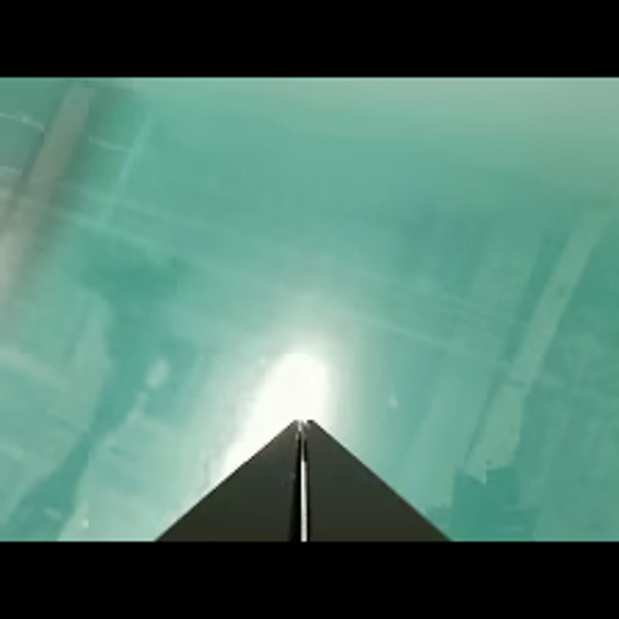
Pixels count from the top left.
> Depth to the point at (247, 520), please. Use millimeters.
Close to 110 mm.
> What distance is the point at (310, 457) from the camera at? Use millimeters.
I'd say 142 mm.
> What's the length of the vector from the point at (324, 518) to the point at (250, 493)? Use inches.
0.6 in or so.
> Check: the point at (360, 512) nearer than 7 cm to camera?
no
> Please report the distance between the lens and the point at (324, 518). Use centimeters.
The point at (324, 518) sits about 12.1 cm away.
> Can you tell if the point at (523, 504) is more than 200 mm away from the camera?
yes
